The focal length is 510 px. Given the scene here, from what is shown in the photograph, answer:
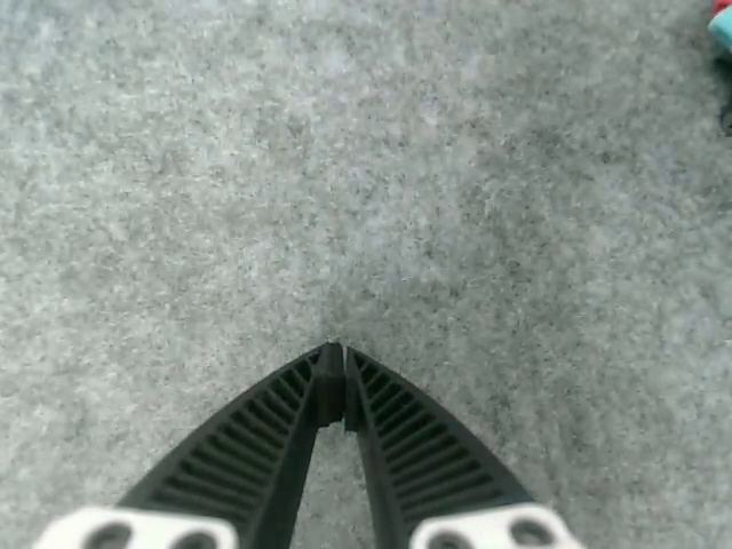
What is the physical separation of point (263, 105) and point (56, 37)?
6.1 cm

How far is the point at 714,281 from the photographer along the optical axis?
0.461 ft

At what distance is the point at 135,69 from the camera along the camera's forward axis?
5.65 inches

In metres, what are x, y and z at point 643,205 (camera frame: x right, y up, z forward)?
(0.073, 0.019, 0.143)

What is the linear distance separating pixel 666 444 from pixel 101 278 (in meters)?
0.156

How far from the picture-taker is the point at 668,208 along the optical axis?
143 millimetres

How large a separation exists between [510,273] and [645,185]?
0.045 m

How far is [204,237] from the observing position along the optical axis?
14.0cm

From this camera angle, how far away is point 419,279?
0.459ft

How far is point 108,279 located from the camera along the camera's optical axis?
138 millimetres

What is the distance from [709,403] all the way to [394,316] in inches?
3.41

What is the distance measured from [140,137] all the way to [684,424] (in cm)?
16.5

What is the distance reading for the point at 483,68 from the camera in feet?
0.479

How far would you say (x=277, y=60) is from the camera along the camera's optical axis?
145 millimetres

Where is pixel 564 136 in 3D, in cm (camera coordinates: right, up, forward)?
(5.2, 3.9, 14.4)

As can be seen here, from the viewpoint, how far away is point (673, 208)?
0.143 m

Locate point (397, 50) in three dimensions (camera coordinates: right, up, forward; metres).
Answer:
(0.006, 0.063, 0.146)

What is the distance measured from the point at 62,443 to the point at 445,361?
10.2cm
